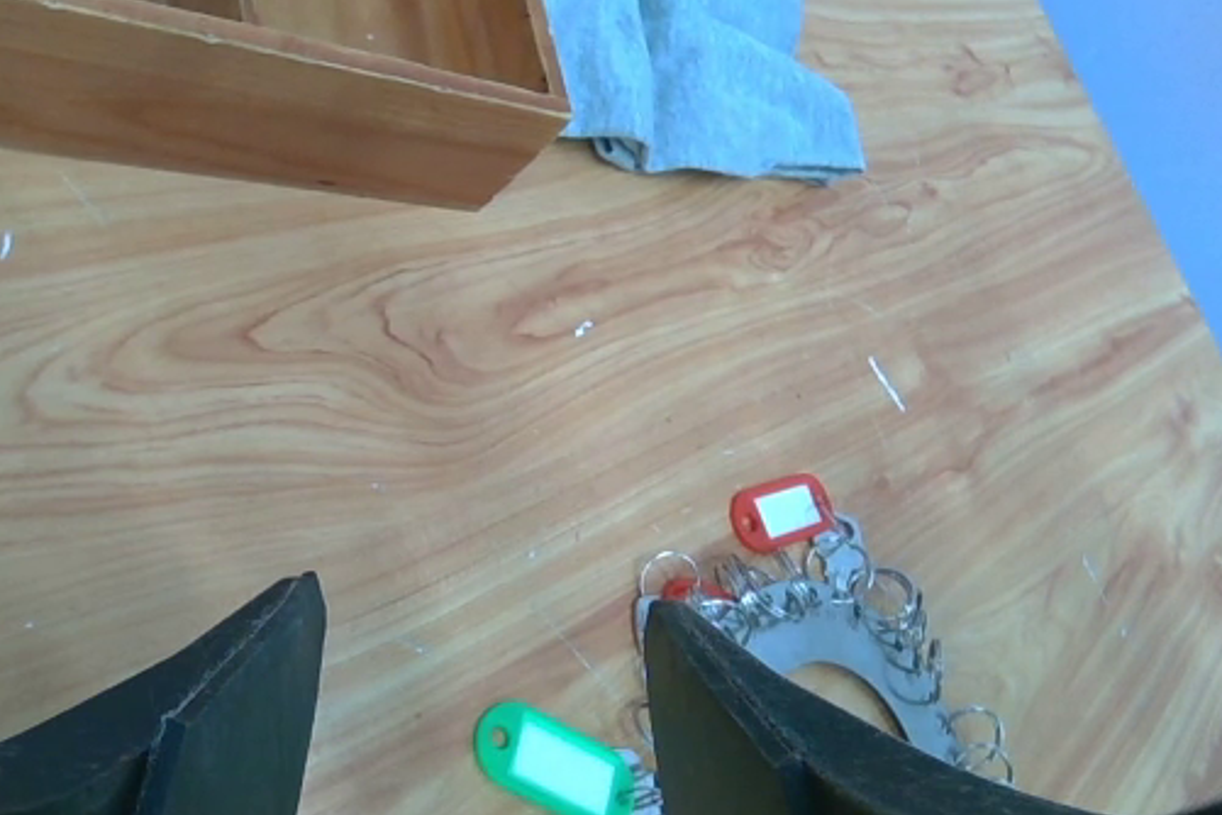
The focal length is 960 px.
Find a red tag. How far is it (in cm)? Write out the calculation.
Pixel: (779, 513)
Edges: (770, 483), (791, 543)
Size in pixels = √((791 − 770)² + (543 − 483)²) = 64 px
Actual size ≈ 2.1 cm
Distance from the camera = focal length × actual size ÷ size in pixels = 960 × 2.1 ÷ 64 = 31.5 cm
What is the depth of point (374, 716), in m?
0.226
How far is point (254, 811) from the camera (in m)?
0.110
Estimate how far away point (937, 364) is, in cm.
41.2
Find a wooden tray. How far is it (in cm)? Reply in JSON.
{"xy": [303, 42], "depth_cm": 21.2}
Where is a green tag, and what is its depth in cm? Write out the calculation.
Pixel: (530, 752)
Edges: (536, 804), (573, 730)
Size in pixels = √((573 − 536)² + (804 − 730)²) = 83 px
Actual size ≈ 2.1 cm
Distance from the camera = focal length × actual size ÷ size in pixels = 960 × 2.1 ÷ 83 = 24.3 cm
